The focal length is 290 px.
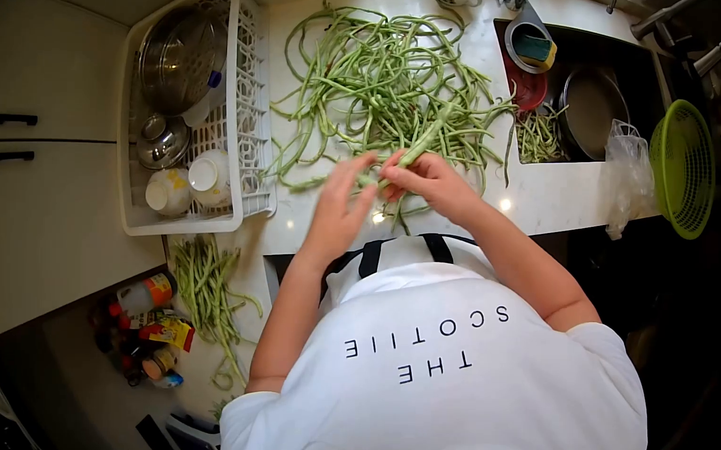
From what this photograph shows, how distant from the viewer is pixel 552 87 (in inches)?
26.86

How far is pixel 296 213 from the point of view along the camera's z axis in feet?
1.925

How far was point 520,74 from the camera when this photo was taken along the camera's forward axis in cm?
64.8

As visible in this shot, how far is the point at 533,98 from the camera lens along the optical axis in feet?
2.146

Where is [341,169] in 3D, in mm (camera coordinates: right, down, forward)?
(-24, -70, 361)

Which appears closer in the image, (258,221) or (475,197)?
(475,197)

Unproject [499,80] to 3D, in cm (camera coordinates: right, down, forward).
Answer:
(28.4, -28.9, 48.5)

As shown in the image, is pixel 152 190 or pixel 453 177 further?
pixel 152 190

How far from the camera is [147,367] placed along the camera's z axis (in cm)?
64.3

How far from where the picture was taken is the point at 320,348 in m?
0.256

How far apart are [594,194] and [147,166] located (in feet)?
3.303

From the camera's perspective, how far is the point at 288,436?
7.60 inches

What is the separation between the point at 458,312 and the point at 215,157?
1.554 ft

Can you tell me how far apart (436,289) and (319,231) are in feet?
0.525

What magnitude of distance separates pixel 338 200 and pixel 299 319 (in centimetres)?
16.1

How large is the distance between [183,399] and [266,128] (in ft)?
3.259

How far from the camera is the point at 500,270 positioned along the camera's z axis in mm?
360

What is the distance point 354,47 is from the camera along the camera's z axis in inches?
20.24

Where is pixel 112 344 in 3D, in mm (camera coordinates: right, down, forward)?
(-720, 366, 557)

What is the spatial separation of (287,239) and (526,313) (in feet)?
1.587
